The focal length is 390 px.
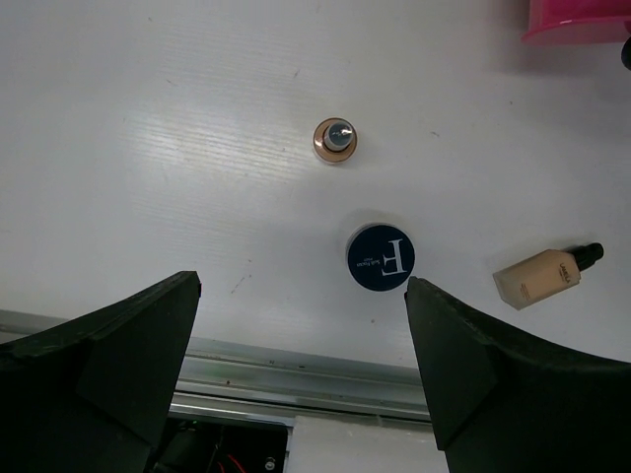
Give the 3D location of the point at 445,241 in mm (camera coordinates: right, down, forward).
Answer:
(129, 2, 384)

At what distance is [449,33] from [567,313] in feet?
1.00

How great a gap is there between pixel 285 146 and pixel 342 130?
102mm

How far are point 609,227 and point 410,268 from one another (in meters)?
0.21

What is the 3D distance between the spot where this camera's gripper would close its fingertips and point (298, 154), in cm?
24.0

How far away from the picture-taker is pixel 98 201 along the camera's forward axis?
371mm

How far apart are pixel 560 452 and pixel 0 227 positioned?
0.47 meters

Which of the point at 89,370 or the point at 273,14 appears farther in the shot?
the point at 273,14

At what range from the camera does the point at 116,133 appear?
0.36 metres

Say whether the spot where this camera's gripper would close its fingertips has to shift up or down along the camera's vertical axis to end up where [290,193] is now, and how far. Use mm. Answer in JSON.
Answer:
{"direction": "up", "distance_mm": 61}

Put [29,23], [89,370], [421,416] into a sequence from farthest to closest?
[421,416] > [29,23] > [89,370]

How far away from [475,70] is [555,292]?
22.2cm

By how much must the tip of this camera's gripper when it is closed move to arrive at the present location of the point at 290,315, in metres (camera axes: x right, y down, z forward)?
(-0.019, 0.060, 0.244)

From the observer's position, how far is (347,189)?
375 millimetres

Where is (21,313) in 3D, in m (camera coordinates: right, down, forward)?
(-0.298, 0.075, 0.387)

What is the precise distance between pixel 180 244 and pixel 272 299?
0.344ft

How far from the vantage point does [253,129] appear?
1.194ft

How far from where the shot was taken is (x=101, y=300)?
387 millimetres

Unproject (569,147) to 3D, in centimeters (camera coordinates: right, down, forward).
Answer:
(24.7, -9.0, 37.2)

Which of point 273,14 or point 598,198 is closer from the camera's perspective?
point 273,14

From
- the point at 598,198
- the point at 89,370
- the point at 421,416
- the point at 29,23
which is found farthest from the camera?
the point at 421,416

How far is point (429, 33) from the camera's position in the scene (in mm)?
354

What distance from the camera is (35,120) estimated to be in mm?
358

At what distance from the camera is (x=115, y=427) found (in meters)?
0.09

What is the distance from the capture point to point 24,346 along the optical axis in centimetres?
7.5

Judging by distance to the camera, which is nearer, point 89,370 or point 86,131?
point 89,370

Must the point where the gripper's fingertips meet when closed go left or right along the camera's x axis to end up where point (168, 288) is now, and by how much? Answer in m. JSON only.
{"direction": "left", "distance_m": 0.041}
